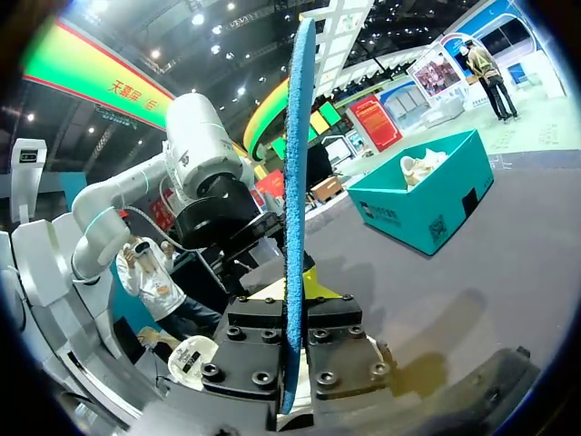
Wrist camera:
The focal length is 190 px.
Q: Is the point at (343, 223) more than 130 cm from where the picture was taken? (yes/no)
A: no
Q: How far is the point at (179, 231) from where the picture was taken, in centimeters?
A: 16.9 cm
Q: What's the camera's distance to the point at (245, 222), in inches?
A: 8.4 in
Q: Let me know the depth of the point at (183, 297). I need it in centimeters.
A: 126.3 cm
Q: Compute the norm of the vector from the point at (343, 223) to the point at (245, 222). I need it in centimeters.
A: 63.8 cm
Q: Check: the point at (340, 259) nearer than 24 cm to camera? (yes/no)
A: no
